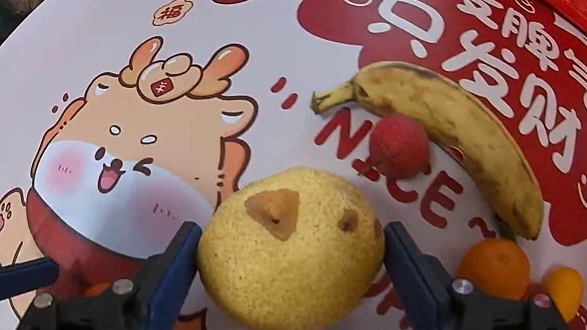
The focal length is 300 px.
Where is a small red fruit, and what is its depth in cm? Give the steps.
Position in the image: (398, 139)
Edge pixels: (396, 114), (399, 179)
Apparent size = √((399 - 396)² + (179 - 114)²) = 65 px
Real size ≈ 3.3 cm
Distance = focal length · real size / apparent size = 300 · 3.3 / 65 = 15.2 cm
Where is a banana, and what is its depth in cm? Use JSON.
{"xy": [452, 117], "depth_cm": 14.3}
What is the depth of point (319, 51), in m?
0.20
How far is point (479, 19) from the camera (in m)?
0.22
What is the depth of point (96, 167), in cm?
17.4
